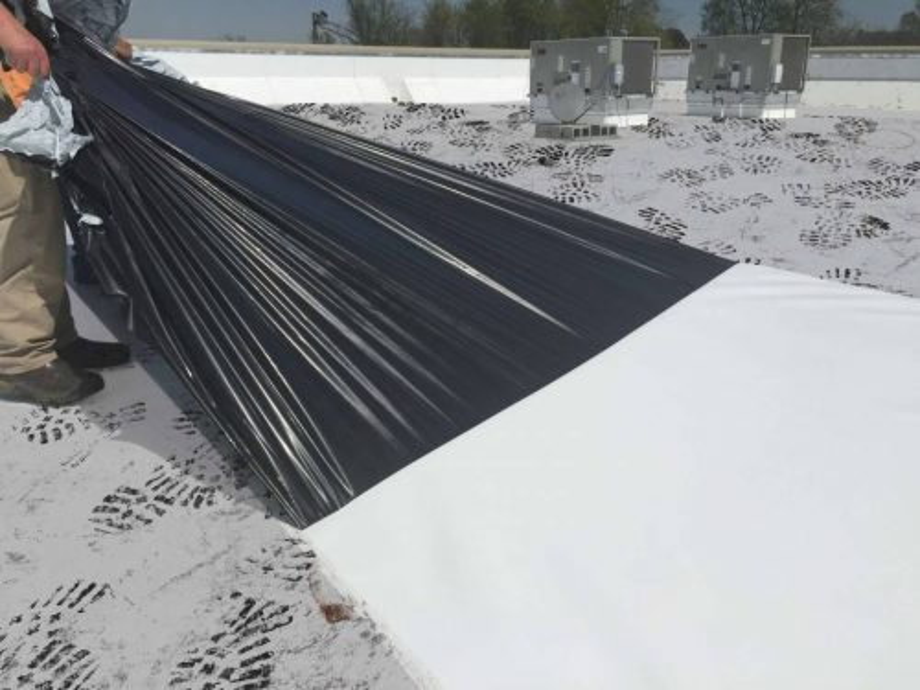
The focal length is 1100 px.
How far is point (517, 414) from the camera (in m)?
2.804
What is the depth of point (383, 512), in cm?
259.2
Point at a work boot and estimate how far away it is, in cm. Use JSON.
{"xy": [94, 354], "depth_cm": 334.7}
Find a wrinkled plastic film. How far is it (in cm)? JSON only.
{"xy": [343, 275], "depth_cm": 307.2}
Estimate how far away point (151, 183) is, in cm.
314.8
